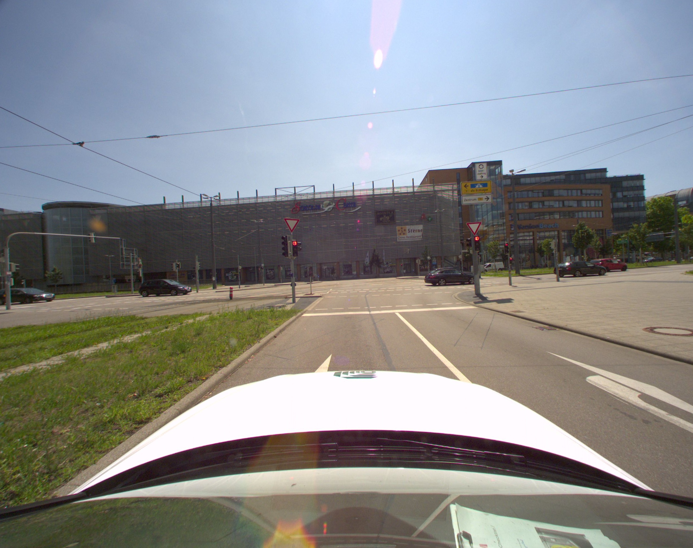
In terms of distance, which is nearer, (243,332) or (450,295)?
(243,332)

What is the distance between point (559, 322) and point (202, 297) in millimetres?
22486

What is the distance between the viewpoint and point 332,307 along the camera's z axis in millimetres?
11579

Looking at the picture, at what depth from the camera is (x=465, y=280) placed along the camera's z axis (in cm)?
2238

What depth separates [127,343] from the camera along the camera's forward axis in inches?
228

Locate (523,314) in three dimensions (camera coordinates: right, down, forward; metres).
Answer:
(5.25, 1.27, 7.91)

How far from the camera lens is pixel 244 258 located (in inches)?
2788

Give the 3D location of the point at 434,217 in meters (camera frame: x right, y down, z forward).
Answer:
(21.94, -14.23, 68.06)

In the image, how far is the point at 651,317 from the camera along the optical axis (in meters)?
6.33

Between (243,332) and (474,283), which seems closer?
(243,332)

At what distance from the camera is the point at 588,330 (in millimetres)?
5798

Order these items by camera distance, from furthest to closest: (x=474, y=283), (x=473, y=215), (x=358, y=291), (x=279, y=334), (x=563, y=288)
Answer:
(x=473, y=215) > (x=474, y=283) > (x=358, y=291) > (x=563, y=288) > (x=279, y=334)

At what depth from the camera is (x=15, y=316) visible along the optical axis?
1327cm

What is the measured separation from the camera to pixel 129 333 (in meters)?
7.21

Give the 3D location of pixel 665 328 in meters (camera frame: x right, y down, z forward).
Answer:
(6.57, 1.15, 5.42)

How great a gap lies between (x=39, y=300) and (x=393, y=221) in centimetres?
6189

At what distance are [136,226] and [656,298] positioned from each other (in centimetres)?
9567

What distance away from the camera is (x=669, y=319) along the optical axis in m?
5.99

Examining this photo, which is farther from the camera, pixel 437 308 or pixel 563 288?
pixel 563 288

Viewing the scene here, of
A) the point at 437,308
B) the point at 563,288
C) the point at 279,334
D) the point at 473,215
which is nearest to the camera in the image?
the point at 279,334

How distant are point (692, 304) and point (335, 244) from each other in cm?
6422

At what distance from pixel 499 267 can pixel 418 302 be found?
156 feet

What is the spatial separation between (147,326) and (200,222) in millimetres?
74073
